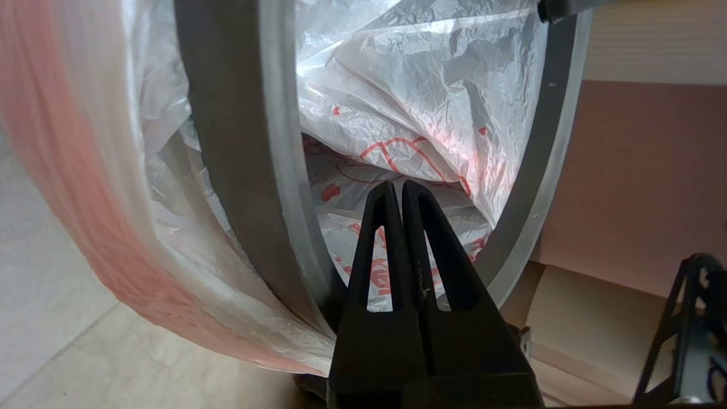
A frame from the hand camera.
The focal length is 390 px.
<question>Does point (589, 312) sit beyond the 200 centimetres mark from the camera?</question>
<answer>No.</answer>
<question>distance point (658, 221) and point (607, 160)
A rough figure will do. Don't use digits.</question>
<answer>Twenty centimetres.</answer>
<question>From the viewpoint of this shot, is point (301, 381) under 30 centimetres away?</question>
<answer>No.</answer>
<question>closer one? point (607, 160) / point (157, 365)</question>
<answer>Point (157, 365).</answer>
